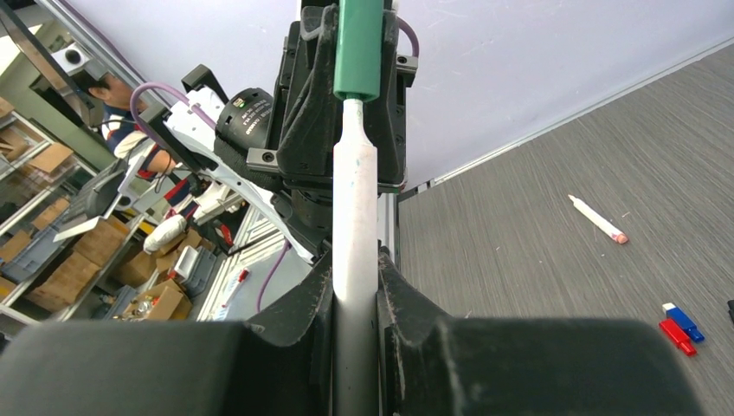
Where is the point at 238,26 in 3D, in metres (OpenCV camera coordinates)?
(-0.219, -0.329, 0.657)

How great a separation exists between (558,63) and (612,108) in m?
0.130

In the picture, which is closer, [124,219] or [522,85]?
[522,85]

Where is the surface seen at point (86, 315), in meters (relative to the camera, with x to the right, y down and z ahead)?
(-2.745, 1.019, 3.690)

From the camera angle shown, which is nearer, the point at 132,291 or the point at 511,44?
the point at 511,44

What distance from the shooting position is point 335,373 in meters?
0.097

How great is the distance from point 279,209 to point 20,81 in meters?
4.879

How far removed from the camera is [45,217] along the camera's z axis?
343.2cm

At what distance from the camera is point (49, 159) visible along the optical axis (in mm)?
3722

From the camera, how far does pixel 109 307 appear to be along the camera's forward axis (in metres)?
3.838

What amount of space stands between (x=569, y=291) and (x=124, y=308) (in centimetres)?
421.7

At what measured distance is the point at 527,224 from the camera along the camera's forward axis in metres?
0.558

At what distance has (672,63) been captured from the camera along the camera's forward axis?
609 mm

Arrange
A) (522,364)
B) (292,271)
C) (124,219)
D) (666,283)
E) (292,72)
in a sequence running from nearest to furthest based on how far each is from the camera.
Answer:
(522,364) < (292,72) < (666,283) < (292,271) < (124,219)

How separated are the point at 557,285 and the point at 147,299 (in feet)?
10.924

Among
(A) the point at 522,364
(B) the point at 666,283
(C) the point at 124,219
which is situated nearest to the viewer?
(A) the point at 522,364

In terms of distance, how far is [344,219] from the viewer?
4.13 inches

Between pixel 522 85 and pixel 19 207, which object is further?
pixel 19 207

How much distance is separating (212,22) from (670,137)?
0.743 metres

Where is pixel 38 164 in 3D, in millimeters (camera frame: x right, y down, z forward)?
(-3191, -477, 3646)

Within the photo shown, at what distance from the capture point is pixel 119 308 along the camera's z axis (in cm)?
367.1

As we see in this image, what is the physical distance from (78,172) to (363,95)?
4.857 meters

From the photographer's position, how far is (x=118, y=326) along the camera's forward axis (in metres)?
0.034
